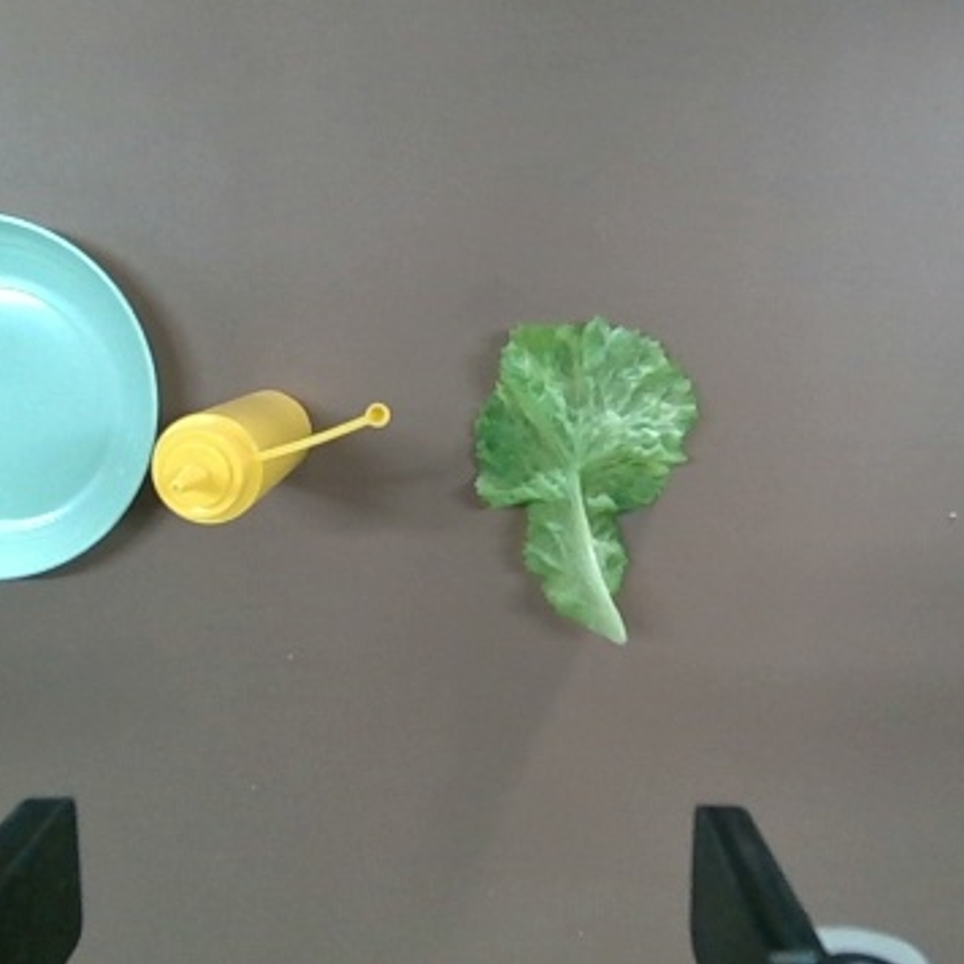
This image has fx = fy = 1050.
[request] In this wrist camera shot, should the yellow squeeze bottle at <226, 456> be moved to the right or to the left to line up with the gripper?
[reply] right
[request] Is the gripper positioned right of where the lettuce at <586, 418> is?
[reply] no
